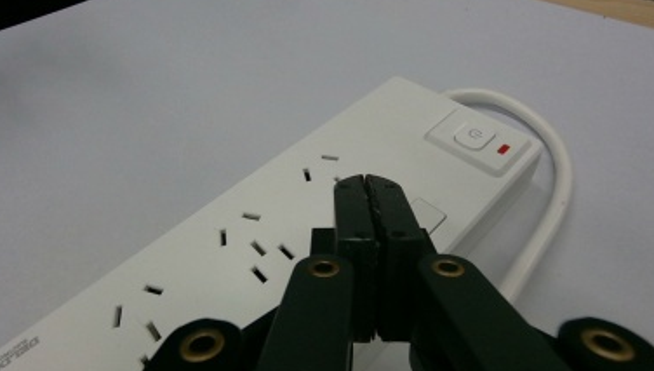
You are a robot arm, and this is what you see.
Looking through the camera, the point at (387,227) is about 7.9 cm away.
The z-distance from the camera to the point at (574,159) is 18.5 cm.
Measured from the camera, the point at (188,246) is 14.4 cm away.
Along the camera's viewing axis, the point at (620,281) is 14.3 cm out.
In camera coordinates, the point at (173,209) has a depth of 18.9 cm.
